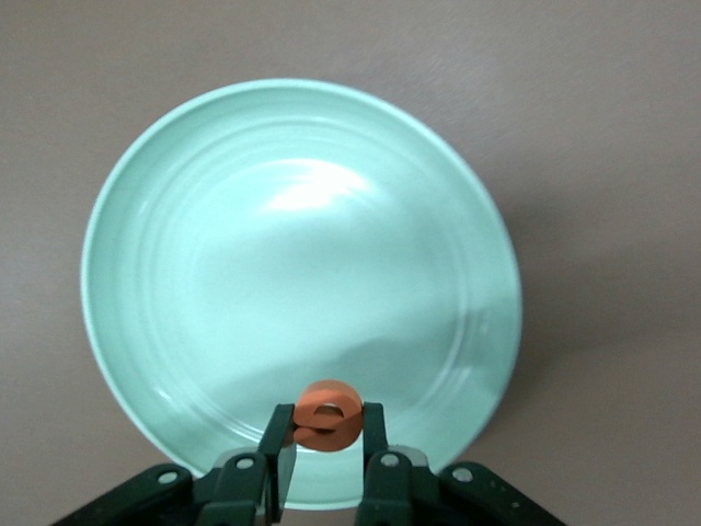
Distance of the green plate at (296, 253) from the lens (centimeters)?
I'd say 20.2 cm.
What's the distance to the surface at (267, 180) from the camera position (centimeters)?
Somewhere near 19.5 cm.
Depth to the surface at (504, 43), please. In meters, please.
About 0.177 m.
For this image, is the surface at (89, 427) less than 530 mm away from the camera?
yes
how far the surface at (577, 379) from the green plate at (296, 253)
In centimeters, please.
About 14.8 cm, straight-line.
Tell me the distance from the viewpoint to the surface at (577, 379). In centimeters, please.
I'd estimate 20.3 cm.
